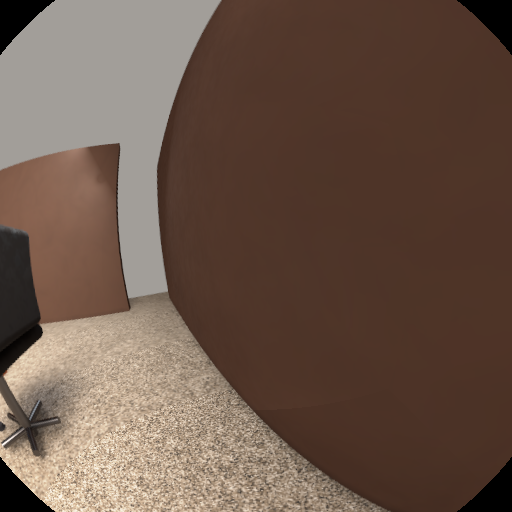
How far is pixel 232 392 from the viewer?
0.83m

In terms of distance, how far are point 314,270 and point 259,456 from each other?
69.3 cm

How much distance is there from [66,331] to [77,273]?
0.86 m

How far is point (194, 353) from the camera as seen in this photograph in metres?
1.25

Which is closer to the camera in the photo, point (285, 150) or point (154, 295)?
point (285, 150)

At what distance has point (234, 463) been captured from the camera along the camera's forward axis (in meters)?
0.40

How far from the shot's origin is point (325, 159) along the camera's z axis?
268 mm

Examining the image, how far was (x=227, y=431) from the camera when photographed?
56.4 centimetres

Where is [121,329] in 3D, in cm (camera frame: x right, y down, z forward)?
(-146.2, 79.9, 167.9)

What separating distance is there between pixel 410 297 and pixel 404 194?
4.94 inches

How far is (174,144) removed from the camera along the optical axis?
1328 mm

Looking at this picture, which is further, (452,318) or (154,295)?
(154,295)

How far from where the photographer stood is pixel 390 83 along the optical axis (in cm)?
14.0

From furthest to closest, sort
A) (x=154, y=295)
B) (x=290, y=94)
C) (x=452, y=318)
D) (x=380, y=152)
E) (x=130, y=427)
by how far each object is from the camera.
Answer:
(x=154, y=295) → (x=130, y=427) → (x=290, y=94) → (x=380, y=152) → (x=452, y=318)

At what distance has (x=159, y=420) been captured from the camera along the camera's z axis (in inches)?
23.27

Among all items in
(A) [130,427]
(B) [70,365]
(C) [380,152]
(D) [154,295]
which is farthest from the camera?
(D) [154,295]

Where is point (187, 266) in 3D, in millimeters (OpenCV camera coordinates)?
(-449, 69, 1232)

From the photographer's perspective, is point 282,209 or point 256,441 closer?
point 282,209

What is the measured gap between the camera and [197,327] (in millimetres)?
1299

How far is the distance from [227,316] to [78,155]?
335.6 cm

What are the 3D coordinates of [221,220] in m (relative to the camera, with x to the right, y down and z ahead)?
(-0.115, -0.118, 0.639)

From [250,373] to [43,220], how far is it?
336.5cm

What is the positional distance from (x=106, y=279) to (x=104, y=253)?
368 mm
